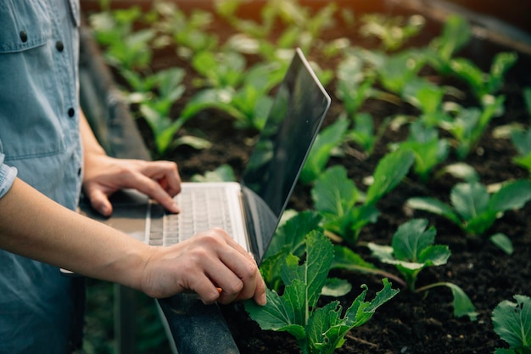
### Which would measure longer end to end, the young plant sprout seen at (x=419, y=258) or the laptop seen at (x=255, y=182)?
The laptop.

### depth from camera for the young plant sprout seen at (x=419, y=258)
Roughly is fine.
5 ft.

